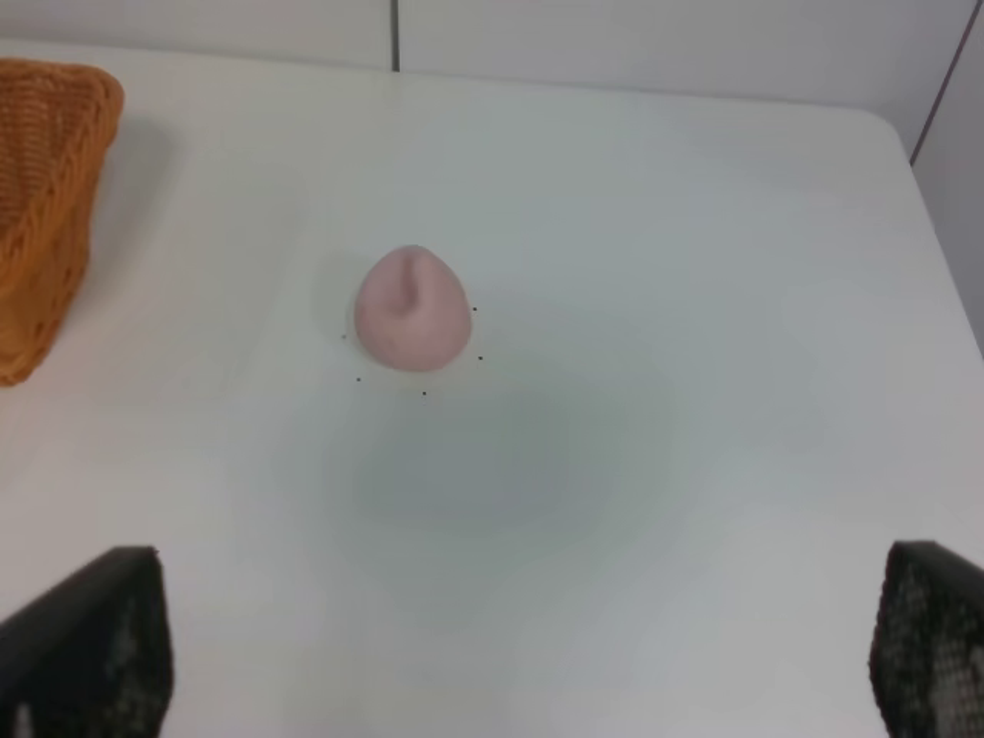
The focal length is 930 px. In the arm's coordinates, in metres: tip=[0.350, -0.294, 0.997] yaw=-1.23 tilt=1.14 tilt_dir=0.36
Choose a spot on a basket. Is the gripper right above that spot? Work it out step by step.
Basket: pixel (46, 202)
Spot straight below the gripper: below the image
Offset right in the image ≈ -0.211 m
Offset up in the image ≈ 0.307 m
Image right, in the arm's axes = (cos(yaw), sin(yaw)) = (cos(-1.23), sin(-1.23)) = (0.334, -0.942)
Image up, in the arm's axes = (-sin(yaw), cos(yaw)) = (0.942, 0.334)
Move = offset right × image right + offset up × image up = -0.211 × (0.334, -0.942) + 0.307 × (0.942, 0.334) = (0.219, 0.301) m
New position = tip + move = (0.350, -0.294) + (0.219, 0.301) = (0.569, 0.007) m
Length of the move = √(0.219² + 0.301²) = 0.372 m
Lined up (within 0.02 m)? 0.372 ≥ 0.02, so no
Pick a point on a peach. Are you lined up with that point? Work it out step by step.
Peach: pixel (412, 308)
Spot straight below the gripper: below the image
Offset right in the image ≈ -0.042 m
Offset up in the image ≈ 0.296 m
Image right, in the arm's axes = (cos(yaw), sin(yaw)) = (cos(-1.23), sin(-1.23)) = (0.334, -0.942)
Image up, in the arm's axes = (-sin(yaw), cos(yaw)) = (0.942, 0.334)
Move = offset right × image right + offset up × image up = -0.042 × (0.334, -0.942) + 0.296 × (0.942, 0.334) = (0.265, 0.138) m
New position = tip + move = (0.350, -0.294) + (0.265, 0.138) = (0.615, -0.156) m
Length of the move = √(0.265² + 0.138²) = 0.299 m
Lined up (within 0.02 m)? 0.299 ≥ 0.02, so no
